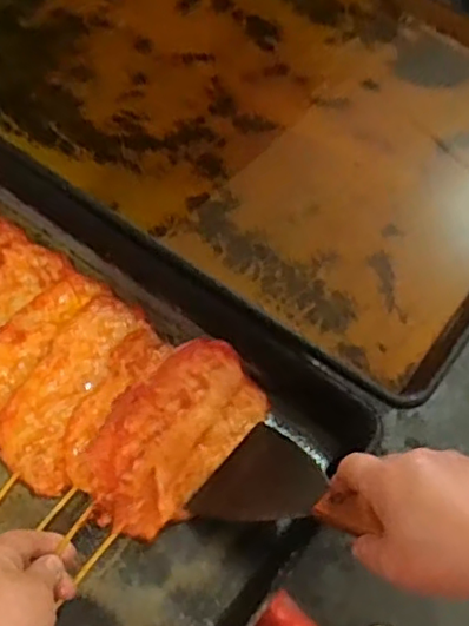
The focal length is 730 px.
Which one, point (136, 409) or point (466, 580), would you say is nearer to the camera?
point (466, 580)

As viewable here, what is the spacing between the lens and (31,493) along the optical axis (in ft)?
1.657

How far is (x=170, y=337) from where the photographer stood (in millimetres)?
610

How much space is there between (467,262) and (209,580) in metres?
0.342

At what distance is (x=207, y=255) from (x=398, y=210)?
0.561ft

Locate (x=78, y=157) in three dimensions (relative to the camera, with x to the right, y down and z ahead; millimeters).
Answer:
(-139, -133, 669)

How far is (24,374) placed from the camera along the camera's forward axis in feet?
1.814

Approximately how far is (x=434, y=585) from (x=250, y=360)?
24.8 centimetres

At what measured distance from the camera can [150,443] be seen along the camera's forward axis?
50.5cm

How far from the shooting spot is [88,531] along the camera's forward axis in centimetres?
50.4

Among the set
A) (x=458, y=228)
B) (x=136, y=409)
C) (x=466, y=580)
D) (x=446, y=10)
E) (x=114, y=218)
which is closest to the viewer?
(x=466, y=580)

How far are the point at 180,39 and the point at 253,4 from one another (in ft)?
0.253

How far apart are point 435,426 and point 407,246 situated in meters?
0.811

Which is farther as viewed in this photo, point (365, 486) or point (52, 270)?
point (52, 270)

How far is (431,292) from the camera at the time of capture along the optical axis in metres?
0.628

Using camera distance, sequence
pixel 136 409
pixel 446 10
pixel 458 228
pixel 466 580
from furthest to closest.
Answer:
pixel 446 10
pixel 458 228
pixel 136 409
pixel 466 580

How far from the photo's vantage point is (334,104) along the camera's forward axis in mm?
707

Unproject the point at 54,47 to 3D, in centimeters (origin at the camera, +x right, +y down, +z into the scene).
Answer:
(-17.0, -24.1, 72.4)

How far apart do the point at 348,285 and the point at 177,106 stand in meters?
0.230

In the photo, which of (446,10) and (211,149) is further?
(446,10)

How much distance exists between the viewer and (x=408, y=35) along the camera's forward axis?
0.750 meters

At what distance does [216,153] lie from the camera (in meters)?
0.680

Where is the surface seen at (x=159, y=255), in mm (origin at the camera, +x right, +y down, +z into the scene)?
(-59, -42, 582)
